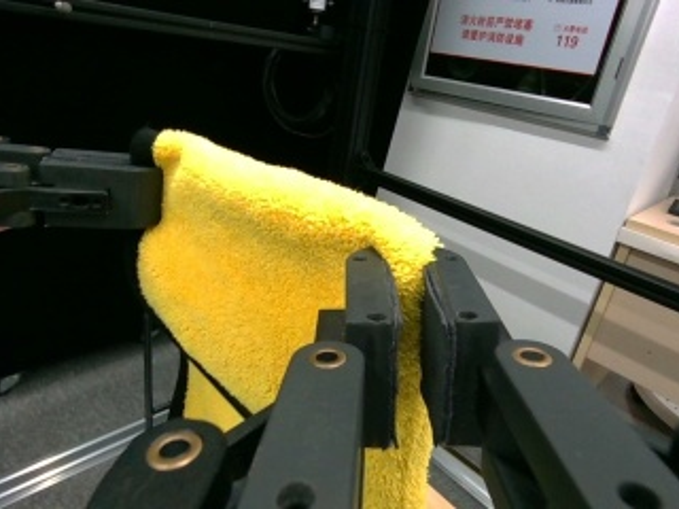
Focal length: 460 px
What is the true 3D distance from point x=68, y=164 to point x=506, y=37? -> 4.3 ft
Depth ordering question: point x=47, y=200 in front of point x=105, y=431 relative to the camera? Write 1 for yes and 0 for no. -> 1
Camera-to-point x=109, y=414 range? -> 4.4 ft
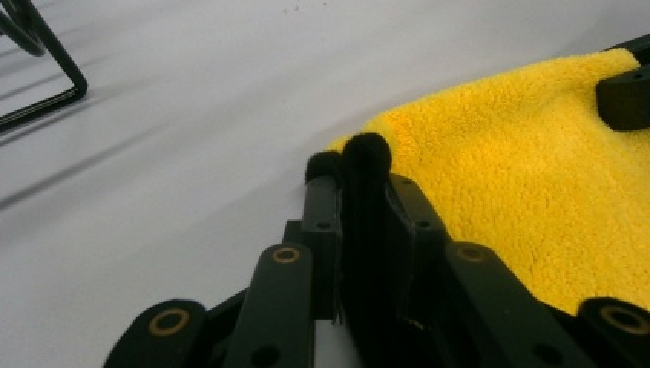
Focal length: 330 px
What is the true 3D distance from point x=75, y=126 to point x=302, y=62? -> 0.3 ft
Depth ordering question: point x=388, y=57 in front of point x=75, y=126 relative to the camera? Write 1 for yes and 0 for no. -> 0
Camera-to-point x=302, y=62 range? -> 0.5 ft
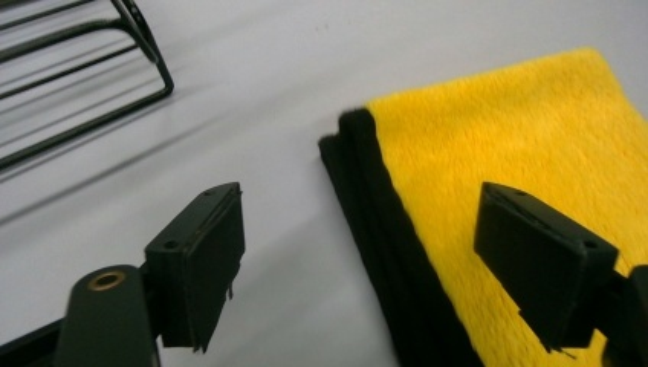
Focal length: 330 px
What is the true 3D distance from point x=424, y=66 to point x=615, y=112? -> 0.3 ft
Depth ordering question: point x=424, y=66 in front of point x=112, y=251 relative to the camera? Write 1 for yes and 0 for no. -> 0
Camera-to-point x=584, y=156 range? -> 0.5 ft
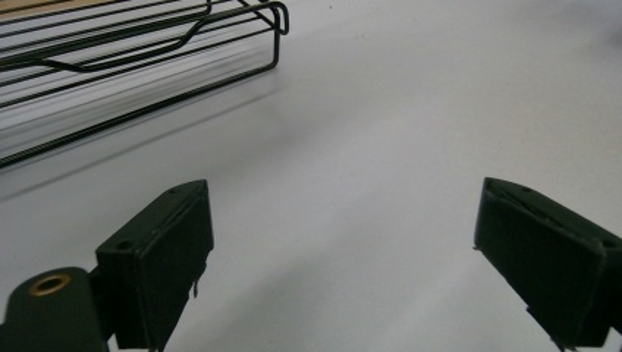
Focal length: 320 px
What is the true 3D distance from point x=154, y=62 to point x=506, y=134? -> 0.8 ft
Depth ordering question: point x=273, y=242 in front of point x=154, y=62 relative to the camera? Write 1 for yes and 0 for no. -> 1
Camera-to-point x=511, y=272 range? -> 0.3 ft
